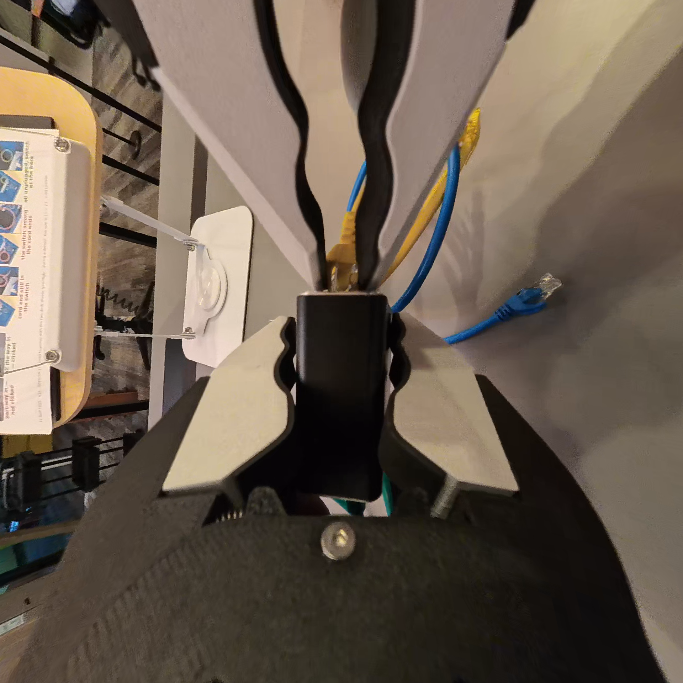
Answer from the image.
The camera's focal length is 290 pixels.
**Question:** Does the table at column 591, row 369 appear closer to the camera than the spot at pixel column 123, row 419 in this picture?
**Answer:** yes

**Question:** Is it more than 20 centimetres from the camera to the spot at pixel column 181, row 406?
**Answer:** no

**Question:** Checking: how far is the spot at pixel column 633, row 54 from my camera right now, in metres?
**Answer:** about 0.162 metres

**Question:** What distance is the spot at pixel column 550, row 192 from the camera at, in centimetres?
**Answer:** about 18.4 centimetres

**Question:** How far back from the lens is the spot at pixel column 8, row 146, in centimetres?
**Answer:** about 26.2 centimetres

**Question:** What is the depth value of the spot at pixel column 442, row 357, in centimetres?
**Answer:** about 9.9 centimetres

